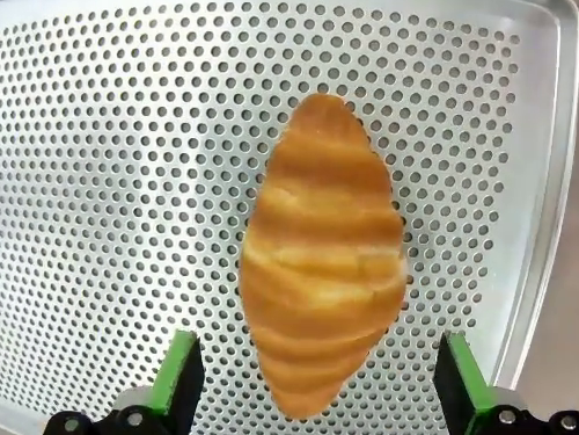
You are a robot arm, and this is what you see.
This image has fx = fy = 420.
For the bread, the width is 6.4 cm.
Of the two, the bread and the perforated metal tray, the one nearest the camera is the bread.
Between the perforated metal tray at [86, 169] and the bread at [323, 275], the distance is 13.5 cm.
